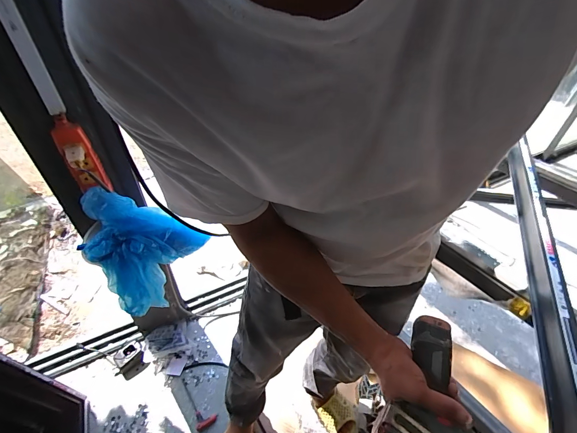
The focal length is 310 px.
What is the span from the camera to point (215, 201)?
0.335 m

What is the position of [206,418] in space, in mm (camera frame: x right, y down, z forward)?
(-271, 665, 1006)

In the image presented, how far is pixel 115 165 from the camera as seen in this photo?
29.62 inches

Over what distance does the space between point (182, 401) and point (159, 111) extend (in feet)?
3.668

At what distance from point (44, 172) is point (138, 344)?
729 mm

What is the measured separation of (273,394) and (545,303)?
0.870 meters

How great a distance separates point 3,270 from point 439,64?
5.663 feet

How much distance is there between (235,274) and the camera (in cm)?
148.9

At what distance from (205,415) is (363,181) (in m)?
1.063

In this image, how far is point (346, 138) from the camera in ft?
0.787

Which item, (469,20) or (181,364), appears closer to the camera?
(469,20)

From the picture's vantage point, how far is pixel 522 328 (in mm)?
1213

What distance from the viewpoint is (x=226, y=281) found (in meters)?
1.479

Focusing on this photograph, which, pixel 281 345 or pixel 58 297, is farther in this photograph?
pixel 58 297

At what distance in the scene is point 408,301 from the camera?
56.7cm

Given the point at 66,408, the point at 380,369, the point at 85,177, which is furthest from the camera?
the point at 66,408

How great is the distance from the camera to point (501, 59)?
0.194 m

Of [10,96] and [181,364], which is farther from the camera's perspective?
[181,364]

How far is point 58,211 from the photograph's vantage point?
5.127ft

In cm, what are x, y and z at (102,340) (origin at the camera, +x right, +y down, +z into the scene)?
(-71.3, 47.5, 116.9)

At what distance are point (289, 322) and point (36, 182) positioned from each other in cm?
174.0

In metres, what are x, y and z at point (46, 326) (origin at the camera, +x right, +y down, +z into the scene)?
(-0.949, 0.432, 1.201)

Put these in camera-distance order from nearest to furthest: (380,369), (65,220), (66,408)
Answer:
1. (380,369)
2. (66,408)
3. (65,220)
